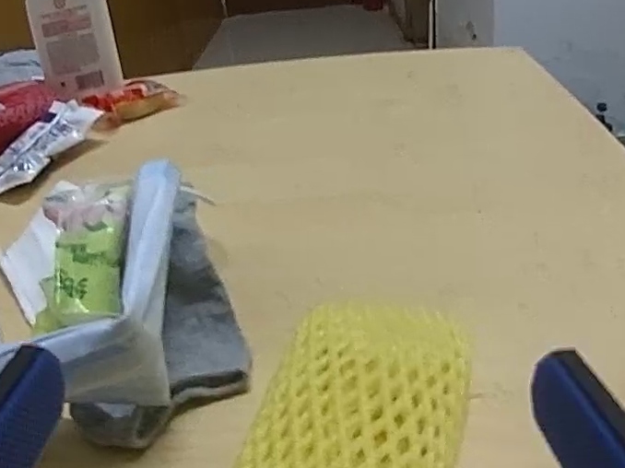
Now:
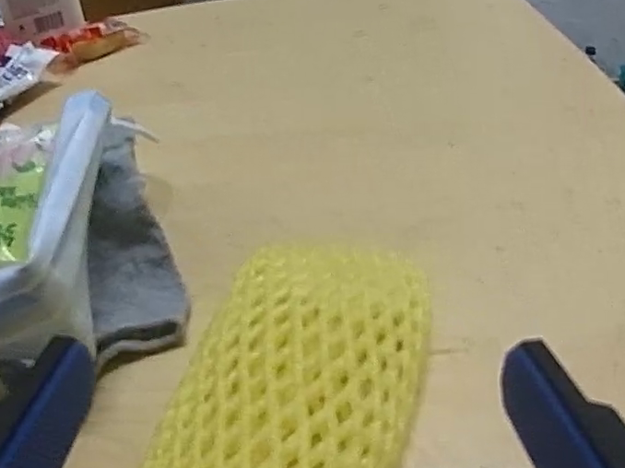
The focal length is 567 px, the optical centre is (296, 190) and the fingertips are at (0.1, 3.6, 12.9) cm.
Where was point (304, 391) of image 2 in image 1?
[369, 428]
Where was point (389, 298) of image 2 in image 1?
[438, 351]
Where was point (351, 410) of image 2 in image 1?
[409, 443]
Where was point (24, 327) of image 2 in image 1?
[111, 374]
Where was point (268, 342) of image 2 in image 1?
[336, 387]
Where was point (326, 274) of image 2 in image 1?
[382, 330]
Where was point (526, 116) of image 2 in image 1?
[547, 183]
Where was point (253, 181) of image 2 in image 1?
[301, 244]
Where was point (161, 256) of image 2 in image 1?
[224, 312]
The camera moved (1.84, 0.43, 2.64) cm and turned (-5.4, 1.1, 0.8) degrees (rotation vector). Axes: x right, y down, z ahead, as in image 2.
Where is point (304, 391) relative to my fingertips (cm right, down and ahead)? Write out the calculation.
Match in image 1: (369, 428)
Lens distortion: too large to triangulate
Depth by eye: about 14.6 cm
Right of the camera: about 0.2 cm
Down from the camera: about 5.5 cm
Offset = (right, down, depth) - fingertips = (0.2, 5.5, 14.6) - (0.1, 3.6, 12.9) = (0.1, 1.9, 1.7) cm
Between the fingers? no
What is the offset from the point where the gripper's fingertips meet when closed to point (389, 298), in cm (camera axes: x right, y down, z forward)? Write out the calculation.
Match in image 1: (438, 351)
Lens distortion: too large to triangulate
Depth by eye: about 17.2 cm
Right of the camera = (x - centre x) * depth / focal length = (389 - 296) * 17.2 / 567 = 2.8 cm
Down from the camera = (y - centre y) * depth / focal length = (298 - 190) * 17.2 / 567 = 3.3 cm
Offset = (right, down, depth) - fingertips = (2.8, 3.3, 17.2) - (0.1, 3.6, 12.9) = (2.7, -0.3, 4.3) cm
Between the fingers? no
